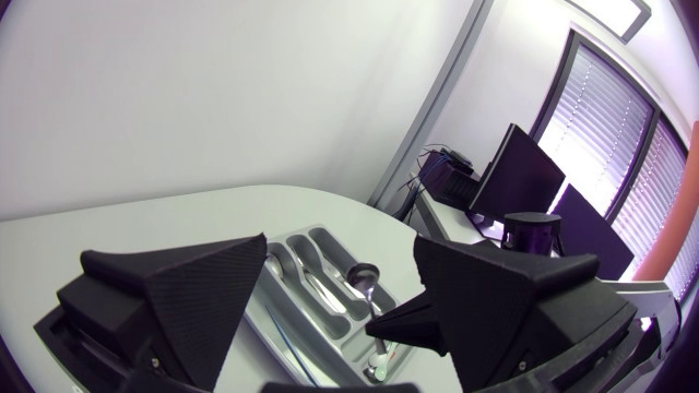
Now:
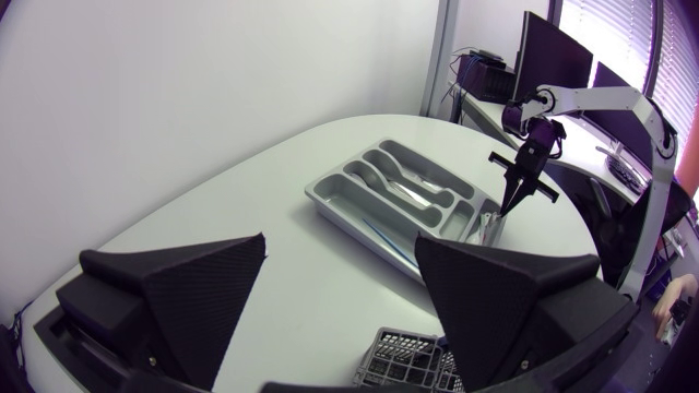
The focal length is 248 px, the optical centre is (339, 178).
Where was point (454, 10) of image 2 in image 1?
[439, 108]
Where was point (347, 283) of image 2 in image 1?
[229, 368]
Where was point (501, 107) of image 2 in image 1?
[456, 212]
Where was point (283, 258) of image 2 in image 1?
hidden
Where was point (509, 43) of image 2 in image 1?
[483, 150]
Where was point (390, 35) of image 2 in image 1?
[365, 114]
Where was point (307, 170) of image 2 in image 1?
[227, 232]
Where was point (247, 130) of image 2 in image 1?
[184, 166]
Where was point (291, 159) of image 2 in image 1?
[216, 214]
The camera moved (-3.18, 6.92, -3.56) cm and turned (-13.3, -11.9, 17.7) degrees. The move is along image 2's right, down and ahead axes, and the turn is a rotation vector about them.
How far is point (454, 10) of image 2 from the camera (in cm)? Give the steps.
Match in image 1: (439, 108)
Lens distortion: too large to triangulate
Depth by eye: about 62.2 cm
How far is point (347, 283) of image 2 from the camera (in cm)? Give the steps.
Match in image 1: (229, 368)
Lens distortion: too large to triangulate
Depth by eye: about 37.5 cm
